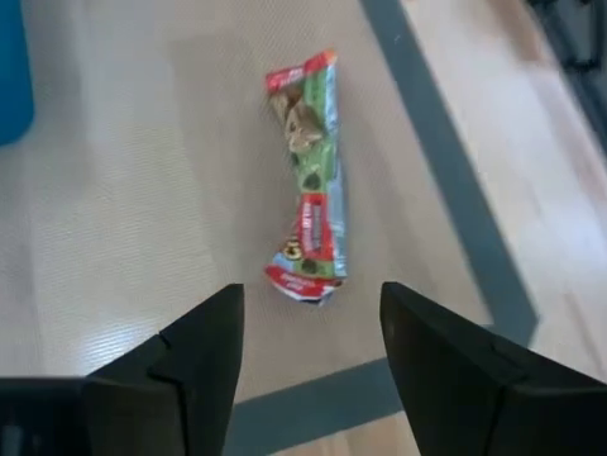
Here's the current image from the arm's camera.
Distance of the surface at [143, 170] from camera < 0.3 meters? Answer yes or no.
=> yes
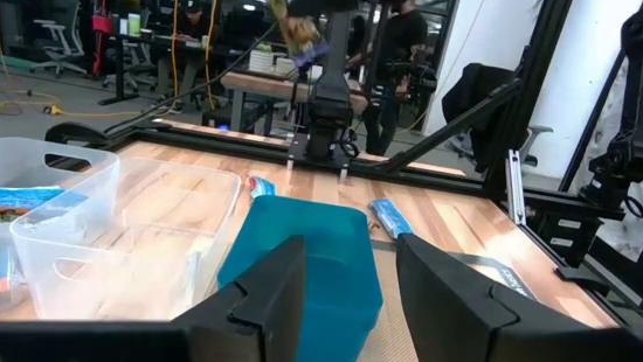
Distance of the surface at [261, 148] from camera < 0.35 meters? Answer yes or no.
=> no
